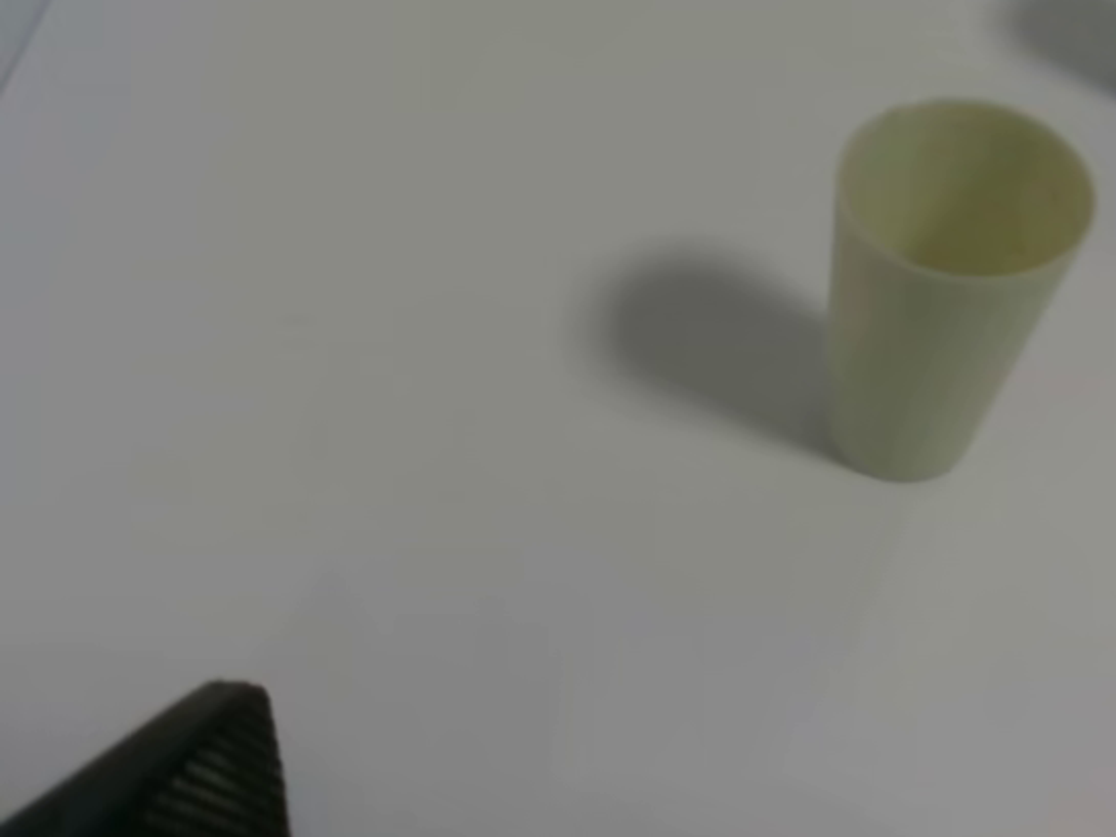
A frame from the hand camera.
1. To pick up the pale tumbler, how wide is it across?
Approx. 5.7 cm
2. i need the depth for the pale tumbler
Approx. 29.2 cm
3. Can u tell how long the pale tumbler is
Approx. 11.0 cm
